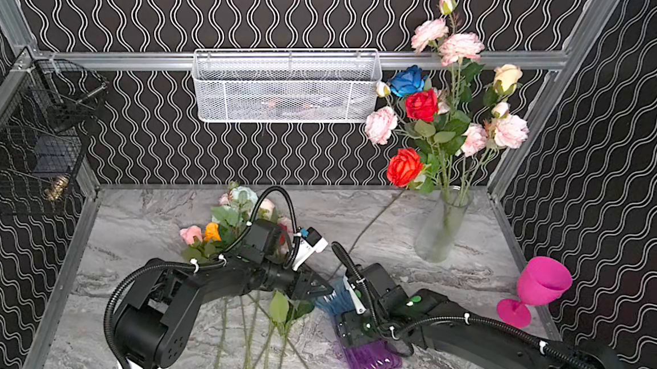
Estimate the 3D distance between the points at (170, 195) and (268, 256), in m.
0.49
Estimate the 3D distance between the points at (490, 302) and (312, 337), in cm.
43.3
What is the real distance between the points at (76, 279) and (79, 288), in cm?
3.4
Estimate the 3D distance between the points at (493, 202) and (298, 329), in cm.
71.6
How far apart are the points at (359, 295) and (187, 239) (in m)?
0.51
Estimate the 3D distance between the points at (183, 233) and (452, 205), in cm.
64.4
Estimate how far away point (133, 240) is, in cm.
111.5
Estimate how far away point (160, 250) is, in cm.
108.4
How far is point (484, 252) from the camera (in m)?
1.08
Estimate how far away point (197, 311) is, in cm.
57.6
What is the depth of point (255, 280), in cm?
77.0
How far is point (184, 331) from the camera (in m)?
0.57
